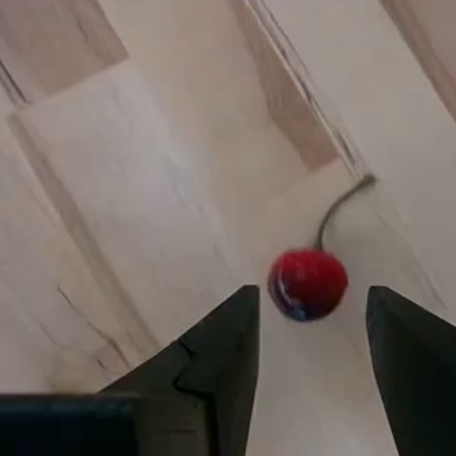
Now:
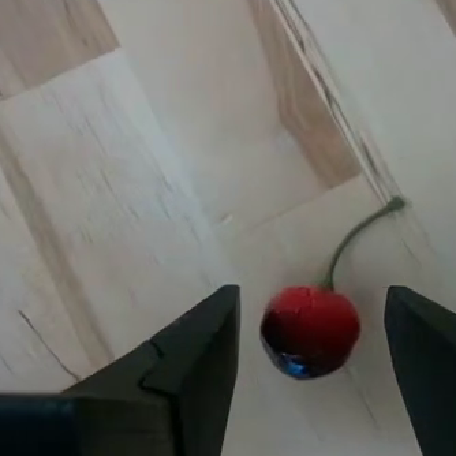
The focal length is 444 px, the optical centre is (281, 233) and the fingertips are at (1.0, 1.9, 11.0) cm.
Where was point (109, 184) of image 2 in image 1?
[129, 178]
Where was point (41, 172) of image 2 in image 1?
[67, 168]
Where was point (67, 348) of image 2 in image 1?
[101, 316]
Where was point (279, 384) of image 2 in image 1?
[284, 329]
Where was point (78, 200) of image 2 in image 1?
[102, 191]
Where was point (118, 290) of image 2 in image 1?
[143, 266]
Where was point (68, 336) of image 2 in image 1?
[101, 306]
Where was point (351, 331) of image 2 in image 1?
[340, 283]
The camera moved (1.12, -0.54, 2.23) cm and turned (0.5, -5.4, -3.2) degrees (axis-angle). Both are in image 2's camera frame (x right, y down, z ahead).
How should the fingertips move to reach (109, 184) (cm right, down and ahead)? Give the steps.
In image 1: (129, 178)
Lens distortion: small
Without the rotation = (129, 178) rotated by (-0.5, 5.4, 3.2) degrees = (178, 176)
Shift in x = 178 - 109 = 69 px
Pixels from centre = 178 - 281 = -103 px
Depth = (focal length * move right - pixels from centre * move ahead) / shift = (444 * 1.12 - (-103) * 2.23) / 69 = (497.28 - (-229.69)) / 69 = 726.97 / 69 = 10.5 cm
Right of the camera = (x - centre x) * depth / focal length = (109 - 281) * 10.5 / 444 = -4.1 cm
Down from the camera = (y - centre y) * depth / focal length = (184 - 233) * 10.5 / 444 = -1.2 cm
Offset = (right, down, depth) - fingertips = (-4.1, -1.2, 10.5) - (1.0, 1.9, 11.0) = (-5.1, -3.1, -0.5) cm
Between the fingers? no
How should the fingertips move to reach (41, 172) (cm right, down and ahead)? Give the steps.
In image 1: (67, 168)
Lens distortion: small
Without the rotation = (67, 168) rotated by (-0.5, 5.4, 3.2) degrees = (120, 164)
Shift in x = 120 - 41 = 79 px
Pixels from centre = 120 - 281 = -161 px
Depth = (focal length * move right - pixels from centre * move ahead) / shift = (444 * 1.12 - (-161) * 2.23) / 79 = (497.28 - (-359.03)) / 79 = 856.31 / 79 = 10.8 cm
Right of the camera = (x - centre x) * depth / focal length = (41 - 281) * 10.8 / 444 = -5.8 cm
Down from the camera = (y - centre y) * depth / focal length = (172 - 233) * 10.8 / 444 = -1.5 cm
Offset = (right, down, depth) - fingertips = (-5.8, -1.5, 10.8) - (1.0, 1.9, 11.0) = (-6.8, -3.4, -0.2) cm
Between the fingers? no
